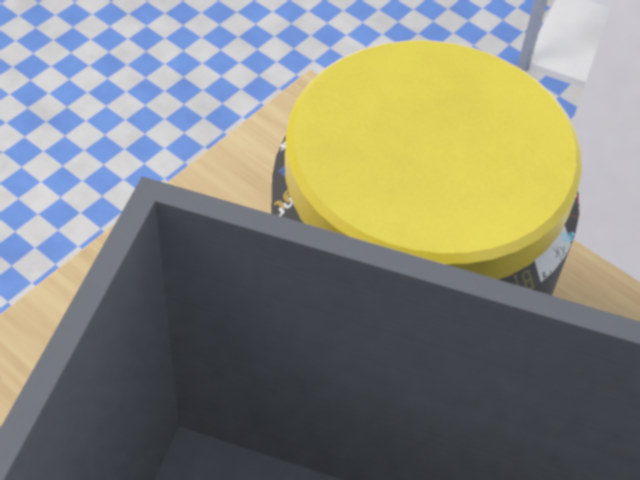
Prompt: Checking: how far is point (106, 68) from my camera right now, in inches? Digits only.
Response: 67.8

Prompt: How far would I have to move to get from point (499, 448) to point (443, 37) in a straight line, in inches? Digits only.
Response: 60.7

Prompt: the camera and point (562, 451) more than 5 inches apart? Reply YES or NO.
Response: YES.

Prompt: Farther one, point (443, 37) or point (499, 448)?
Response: point (443, 37)

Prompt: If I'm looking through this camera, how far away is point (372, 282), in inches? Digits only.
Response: 10.7

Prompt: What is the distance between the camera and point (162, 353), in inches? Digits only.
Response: 12.7

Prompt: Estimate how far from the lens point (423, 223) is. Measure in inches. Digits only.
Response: 11.5

